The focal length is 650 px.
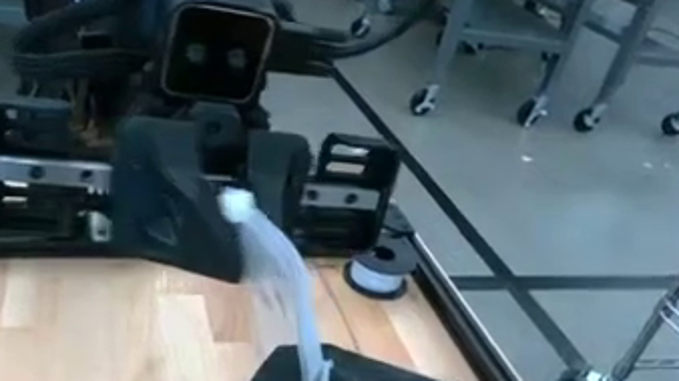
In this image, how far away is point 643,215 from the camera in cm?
273.4

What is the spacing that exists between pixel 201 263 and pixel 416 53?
385.6 cm

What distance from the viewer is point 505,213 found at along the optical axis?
2494 mm

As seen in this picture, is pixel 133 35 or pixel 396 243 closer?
pixel 133 35

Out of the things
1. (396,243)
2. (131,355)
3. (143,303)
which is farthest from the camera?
(396,243)

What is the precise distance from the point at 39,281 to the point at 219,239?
41.2 cm

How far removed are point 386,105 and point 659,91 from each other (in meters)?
1.831

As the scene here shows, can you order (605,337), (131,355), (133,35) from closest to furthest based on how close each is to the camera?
(133,35)
(131,355)
(605,337)

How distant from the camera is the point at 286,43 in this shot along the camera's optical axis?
0.968ft

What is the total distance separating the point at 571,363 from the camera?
5.852 ft

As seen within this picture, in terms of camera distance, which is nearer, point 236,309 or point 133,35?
point 133,35

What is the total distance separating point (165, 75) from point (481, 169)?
8.495ft

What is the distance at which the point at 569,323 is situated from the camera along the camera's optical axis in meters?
1.949

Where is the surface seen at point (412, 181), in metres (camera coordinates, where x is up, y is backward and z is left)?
(0.028, -2.556, -0.264)

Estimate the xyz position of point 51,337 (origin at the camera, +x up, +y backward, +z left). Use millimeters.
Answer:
(-120, -498, 237)

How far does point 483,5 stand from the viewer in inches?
141.11

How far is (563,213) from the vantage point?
2602 millimetres

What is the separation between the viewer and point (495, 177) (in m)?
2.759

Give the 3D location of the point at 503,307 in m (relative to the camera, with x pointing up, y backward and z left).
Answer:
(-0.343, -1.946, -0.463)

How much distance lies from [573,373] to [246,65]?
4.882 ft

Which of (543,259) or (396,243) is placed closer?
(396,243)

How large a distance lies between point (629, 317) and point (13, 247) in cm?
191.2

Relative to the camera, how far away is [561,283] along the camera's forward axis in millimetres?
2150
